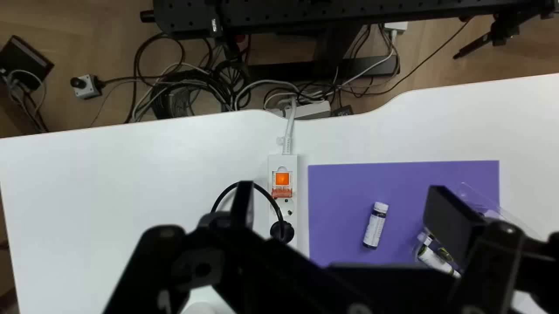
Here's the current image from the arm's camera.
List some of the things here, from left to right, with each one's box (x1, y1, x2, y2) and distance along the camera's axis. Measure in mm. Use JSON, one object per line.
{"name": "white power strip", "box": [268, 154, 298, 249], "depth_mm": 518}
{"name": "white power strip", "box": [268, 101, 331, 120], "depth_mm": 1215}
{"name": "purple sheet", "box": [308, 161, 499, 266], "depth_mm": 555}
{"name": "small glass vial", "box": [363, 202, 389, 249], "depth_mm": 531}

